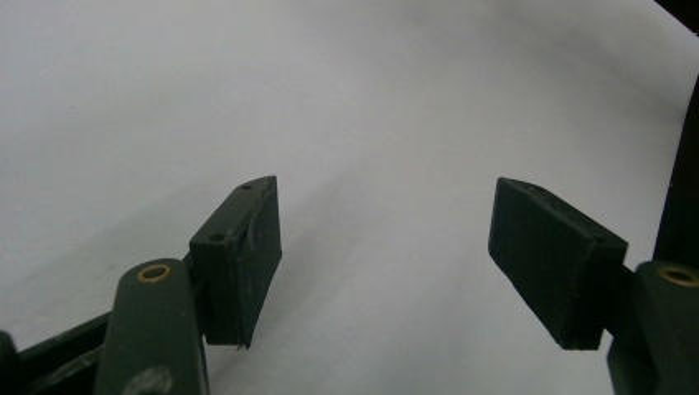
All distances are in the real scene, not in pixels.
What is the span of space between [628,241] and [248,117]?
0.232 meters

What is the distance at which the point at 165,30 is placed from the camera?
16.9 cm

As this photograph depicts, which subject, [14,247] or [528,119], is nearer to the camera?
[14,247]

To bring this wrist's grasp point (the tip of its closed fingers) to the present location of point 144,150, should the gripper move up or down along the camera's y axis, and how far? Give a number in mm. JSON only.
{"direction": "up", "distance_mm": 20}

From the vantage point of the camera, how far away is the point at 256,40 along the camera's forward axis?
0.610 feet

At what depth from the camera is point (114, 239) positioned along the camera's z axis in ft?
0.400

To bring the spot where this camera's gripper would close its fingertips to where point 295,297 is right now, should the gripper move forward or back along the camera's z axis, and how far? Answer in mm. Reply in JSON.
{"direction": "forward", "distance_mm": 23}

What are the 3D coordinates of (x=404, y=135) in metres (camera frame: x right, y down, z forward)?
(0.029, -0.033, 0.192)

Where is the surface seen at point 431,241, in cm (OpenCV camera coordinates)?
(3.8, 2.0, 16.7)

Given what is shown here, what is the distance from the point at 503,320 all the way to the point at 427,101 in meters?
0.125

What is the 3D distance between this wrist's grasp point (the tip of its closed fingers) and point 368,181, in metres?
0.059

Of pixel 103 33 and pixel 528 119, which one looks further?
pixel 528 119

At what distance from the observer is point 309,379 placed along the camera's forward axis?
123mm

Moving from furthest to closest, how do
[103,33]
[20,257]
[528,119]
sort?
[528,119] → [103,33] → [20,257]

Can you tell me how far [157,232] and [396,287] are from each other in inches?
3.73

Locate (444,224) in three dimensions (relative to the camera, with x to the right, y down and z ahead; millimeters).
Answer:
(46, 13, 174)

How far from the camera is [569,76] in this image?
0.282 meters

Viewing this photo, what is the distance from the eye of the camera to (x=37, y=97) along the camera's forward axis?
134mm

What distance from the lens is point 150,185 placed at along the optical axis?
0.441 feet

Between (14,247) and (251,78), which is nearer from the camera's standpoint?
(14,247)

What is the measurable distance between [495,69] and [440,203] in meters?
0.130

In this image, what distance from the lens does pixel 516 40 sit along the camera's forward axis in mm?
280

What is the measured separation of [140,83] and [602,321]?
0.585 ft

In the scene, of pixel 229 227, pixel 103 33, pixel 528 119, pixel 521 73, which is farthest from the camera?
pixel 521 73

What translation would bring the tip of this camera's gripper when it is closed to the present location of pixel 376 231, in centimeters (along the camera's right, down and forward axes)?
(0.2, 1.3, 4.8)

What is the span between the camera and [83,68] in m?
0.146

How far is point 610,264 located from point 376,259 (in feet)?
0.308
